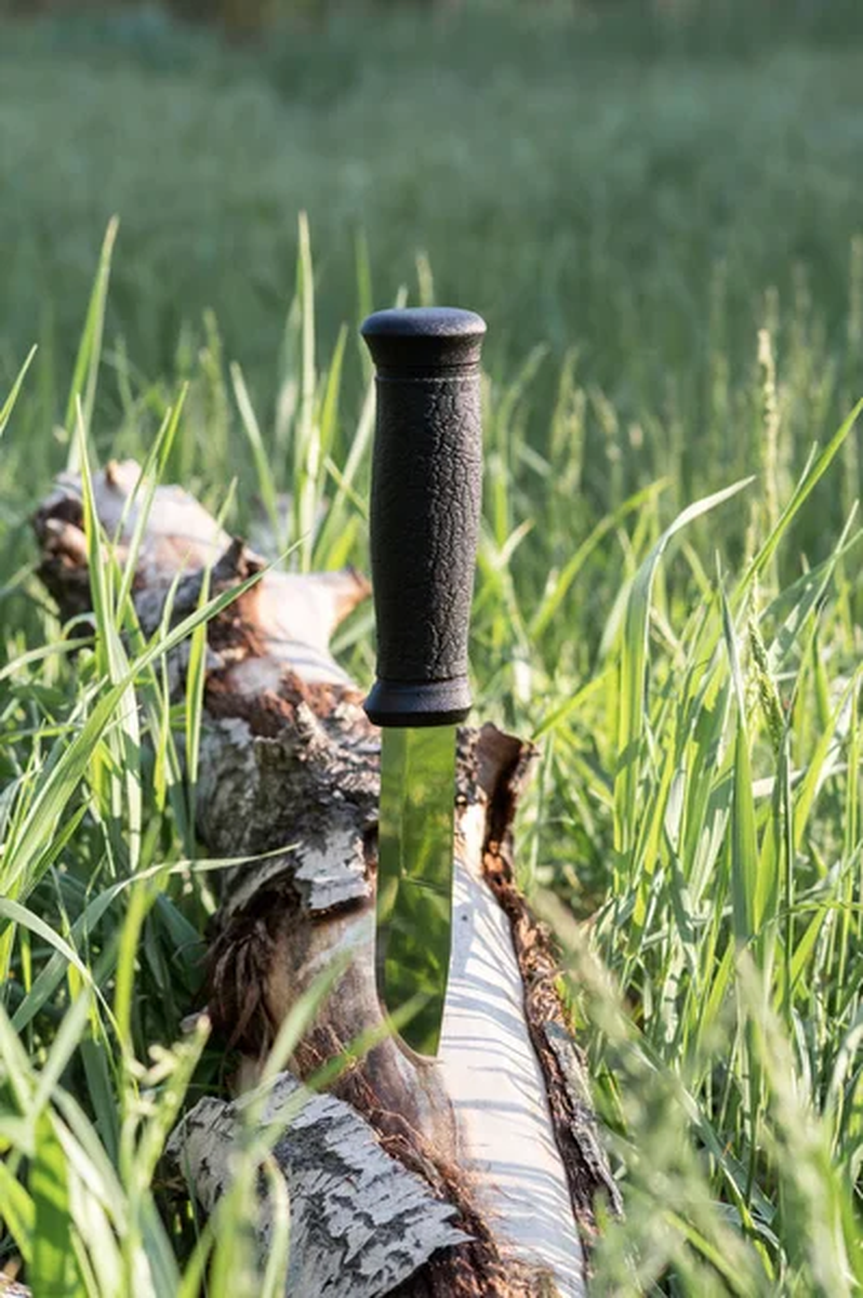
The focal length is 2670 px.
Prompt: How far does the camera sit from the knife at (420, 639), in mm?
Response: 796mm.

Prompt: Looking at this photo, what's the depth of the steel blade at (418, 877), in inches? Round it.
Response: 32in.

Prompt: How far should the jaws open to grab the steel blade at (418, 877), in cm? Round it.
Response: 2cm.

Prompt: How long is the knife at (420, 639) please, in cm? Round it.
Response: 22cm.

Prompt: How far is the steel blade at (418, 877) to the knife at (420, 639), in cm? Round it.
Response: 8cm.

